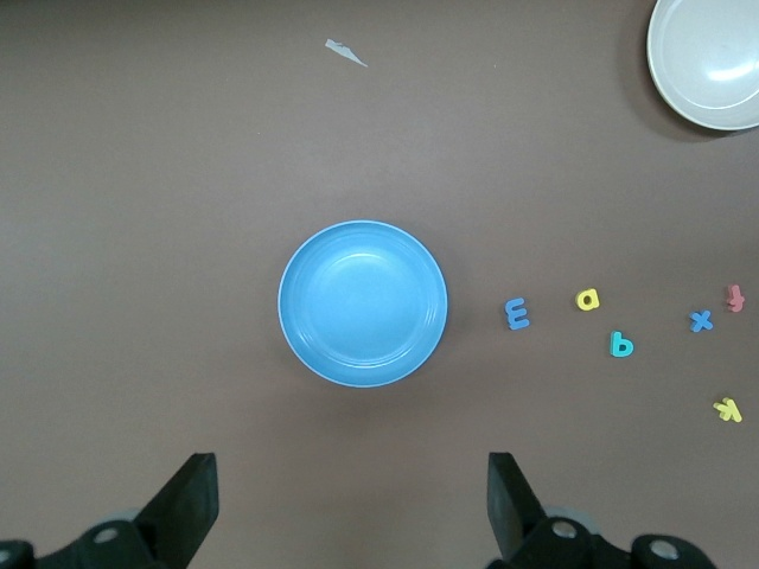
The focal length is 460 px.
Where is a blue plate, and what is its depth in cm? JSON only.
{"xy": [362, 287], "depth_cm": 55.2}
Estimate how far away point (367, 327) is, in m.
0.556
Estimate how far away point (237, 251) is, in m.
0.553
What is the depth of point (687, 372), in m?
0.573
